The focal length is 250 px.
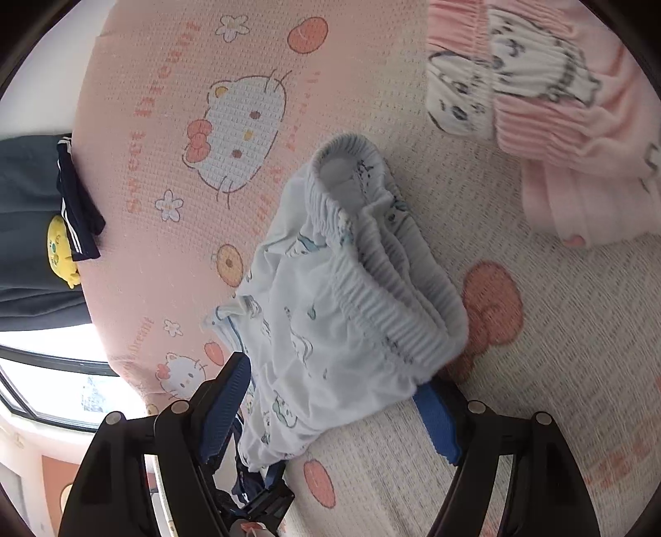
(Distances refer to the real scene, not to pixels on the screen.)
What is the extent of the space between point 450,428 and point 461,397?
1.6 cm

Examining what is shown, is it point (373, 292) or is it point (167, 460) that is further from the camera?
point (373, 292)

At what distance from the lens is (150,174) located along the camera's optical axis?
30.2 centimetres

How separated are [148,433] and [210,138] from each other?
33.8cm

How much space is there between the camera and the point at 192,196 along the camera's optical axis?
32.5cm

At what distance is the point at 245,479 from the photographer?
215 millimetres

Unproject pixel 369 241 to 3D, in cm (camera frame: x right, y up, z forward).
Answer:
(1.4, 1.5, 9.6)

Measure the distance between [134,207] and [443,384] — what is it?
498 millimetres

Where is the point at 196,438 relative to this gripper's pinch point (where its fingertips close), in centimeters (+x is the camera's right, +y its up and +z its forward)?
(-4.4, -1.4, -6.8)

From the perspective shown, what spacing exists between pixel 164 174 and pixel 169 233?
108 mm

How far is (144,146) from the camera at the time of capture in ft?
0.896

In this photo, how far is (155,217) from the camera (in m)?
0.354

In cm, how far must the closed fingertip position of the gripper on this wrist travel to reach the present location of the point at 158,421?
9.1

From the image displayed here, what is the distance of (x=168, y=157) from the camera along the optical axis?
290 mm

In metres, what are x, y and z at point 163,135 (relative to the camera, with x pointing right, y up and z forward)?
(-0.246, 0.211, 0.268)

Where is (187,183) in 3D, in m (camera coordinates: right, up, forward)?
(-0.214, 0.143, 0.314)

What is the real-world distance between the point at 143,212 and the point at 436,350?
473 millimetres

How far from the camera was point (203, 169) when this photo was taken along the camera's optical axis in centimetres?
30.0

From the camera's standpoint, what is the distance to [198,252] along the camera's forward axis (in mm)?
389

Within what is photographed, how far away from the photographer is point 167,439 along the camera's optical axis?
0.177 feet

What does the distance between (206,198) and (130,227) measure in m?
0.204

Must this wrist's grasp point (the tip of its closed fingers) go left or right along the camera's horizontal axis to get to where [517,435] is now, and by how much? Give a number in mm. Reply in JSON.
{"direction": "right", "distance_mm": 61}
